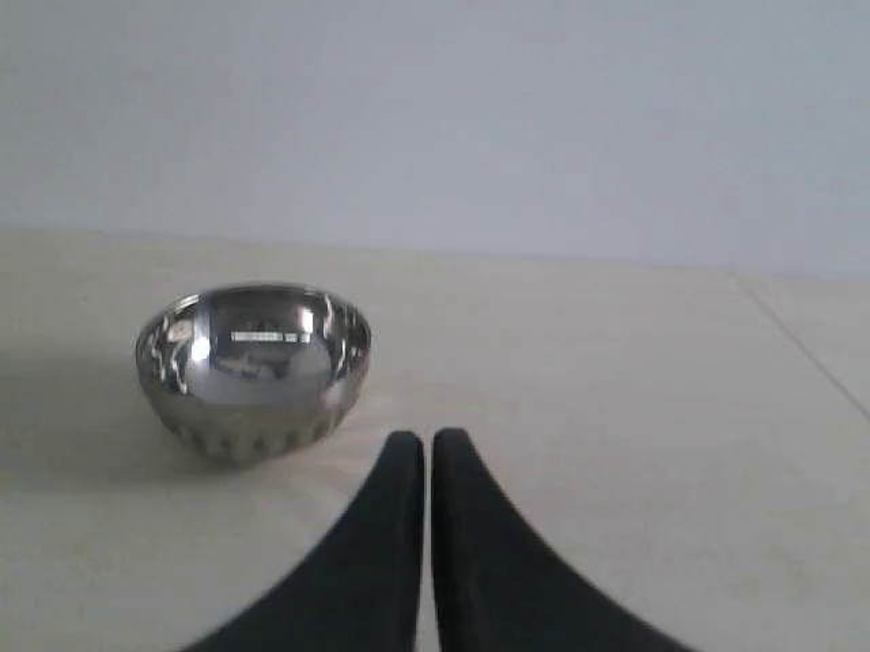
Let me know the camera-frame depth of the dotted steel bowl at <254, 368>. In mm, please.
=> 457
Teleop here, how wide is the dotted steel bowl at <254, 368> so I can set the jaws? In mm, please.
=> 123
